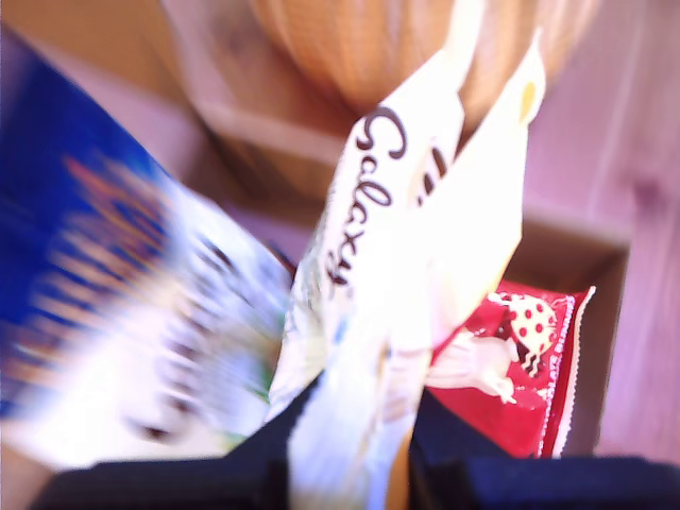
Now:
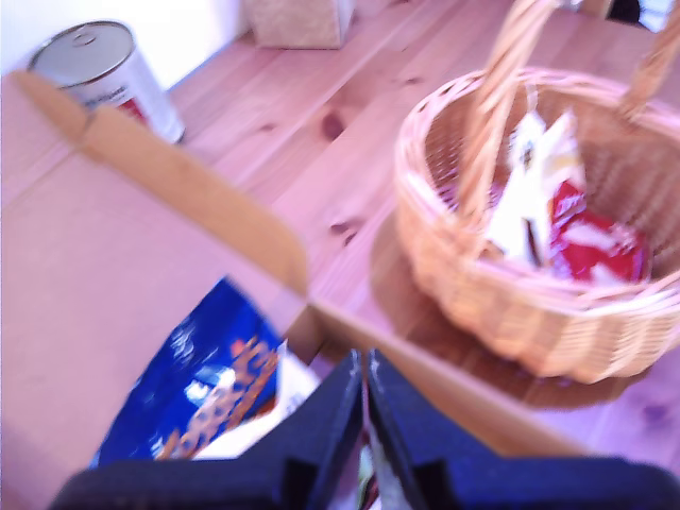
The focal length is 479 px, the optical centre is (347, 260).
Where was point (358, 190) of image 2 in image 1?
out of view
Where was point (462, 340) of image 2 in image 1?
hidden
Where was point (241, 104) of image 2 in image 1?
out of view
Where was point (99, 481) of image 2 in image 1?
on the gripper
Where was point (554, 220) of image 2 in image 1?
out of view
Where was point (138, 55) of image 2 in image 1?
out of view
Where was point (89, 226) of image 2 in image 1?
out of view
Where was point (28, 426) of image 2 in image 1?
out of view
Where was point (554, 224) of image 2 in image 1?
out of view
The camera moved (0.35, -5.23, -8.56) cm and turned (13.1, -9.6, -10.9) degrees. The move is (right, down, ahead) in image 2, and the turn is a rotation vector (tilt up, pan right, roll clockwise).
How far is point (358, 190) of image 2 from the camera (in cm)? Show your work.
Match in image 1: out of view, so can't triangulate
Estimated depth ≈ 46.8 cm
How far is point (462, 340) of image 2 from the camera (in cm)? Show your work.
Match in image 1: hidden, so can't triangulate
Estimated depth ≈ 37.0 cm
